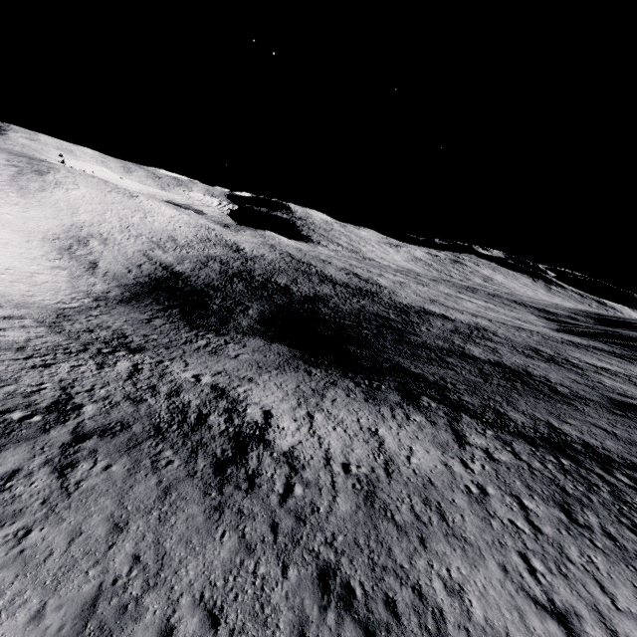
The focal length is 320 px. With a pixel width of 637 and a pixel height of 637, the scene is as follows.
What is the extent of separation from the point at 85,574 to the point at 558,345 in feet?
232

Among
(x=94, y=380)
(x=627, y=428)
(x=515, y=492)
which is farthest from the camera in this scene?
(x=627, y=428)

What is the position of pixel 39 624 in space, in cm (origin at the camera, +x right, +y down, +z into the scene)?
(-612, 670, 698)

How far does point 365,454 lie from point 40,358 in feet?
77.6

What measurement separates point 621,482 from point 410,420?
11658mm

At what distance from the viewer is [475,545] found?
38.3 feet

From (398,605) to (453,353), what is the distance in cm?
3625

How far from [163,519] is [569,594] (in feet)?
44.2

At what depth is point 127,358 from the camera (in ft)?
88.1

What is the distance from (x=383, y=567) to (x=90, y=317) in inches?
1720

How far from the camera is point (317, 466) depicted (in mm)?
14922

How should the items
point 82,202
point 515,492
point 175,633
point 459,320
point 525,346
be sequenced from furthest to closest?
point 82,202
point 459,320
point 525,346
point 515,492
point 175,633

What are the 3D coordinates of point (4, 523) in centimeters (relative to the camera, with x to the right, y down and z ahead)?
(-905, 590, 918)

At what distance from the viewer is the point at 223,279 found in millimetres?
70812

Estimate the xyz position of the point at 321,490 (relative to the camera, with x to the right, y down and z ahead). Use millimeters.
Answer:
(145, 7138, 13242)

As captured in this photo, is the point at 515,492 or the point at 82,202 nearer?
the point at 515,492

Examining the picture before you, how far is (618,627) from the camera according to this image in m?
9.56

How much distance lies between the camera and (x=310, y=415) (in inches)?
811

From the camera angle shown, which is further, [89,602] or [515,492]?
[515,492]

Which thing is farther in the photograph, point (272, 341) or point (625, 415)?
point (272, 341)

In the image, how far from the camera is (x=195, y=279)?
6788 centimetres

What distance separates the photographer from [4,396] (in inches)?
639

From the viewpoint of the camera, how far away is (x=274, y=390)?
79.6 ft
